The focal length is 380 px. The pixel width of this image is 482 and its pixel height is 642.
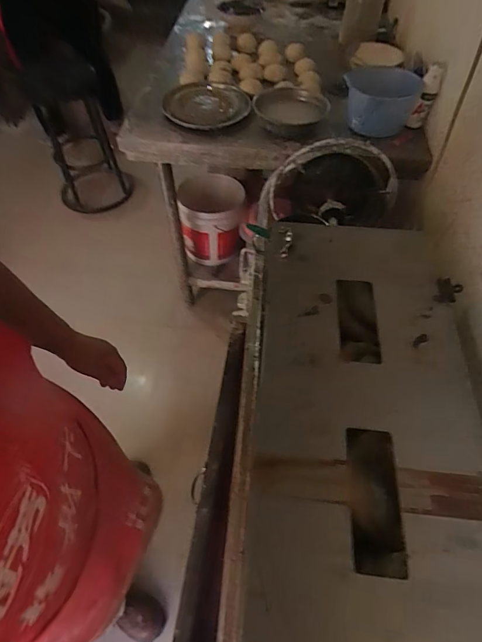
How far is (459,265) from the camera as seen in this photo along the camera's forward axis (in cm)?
77.3

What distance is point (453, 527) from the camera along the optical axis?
1.361ft

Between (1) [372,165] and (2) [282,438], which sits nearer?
(2) [282,438]

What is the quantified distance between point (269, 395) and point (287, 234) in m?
0.30

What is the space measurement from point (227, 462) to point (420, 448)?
1.285ft

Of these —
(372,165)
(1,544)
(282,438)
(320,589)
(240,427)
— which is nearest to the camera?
(1,544)

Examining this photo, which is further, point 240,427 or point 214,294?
point 214,294

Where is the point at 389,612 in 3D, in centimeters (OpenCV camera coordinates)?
(14.4, 28.2, 37.0)

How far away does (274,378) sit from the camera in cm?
51.2

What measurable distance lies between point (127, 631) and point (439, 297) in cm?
118.1

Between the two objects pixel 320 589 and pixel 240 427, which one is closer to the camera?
pixel 320 589

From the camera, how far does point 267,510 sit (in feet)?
1.40

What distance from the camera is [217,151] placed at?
0.97 m

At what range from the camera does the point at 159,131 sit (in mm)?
982

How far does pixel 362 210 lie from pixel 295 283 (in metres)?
0.52

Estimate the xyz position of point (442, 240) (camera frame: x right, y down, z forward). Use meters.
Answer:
(0.485, -0.194, 0.921)

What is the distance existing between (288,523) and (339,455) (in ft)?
0.31

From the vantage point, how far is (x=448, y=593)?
14.98 inches

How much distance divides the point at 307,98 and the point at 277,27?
1.920 ft

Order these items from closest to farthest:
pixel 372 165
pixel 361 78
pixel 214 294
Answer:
pixel 372 165
pixel 361 78
pixel 214 294

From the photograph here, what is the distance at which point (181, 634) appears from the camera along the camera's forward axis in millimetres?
615

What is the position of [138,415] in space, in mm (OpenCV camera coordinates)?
(-415, 382, 1546)

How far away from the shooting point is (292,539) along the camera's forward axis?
41.0 centimetres
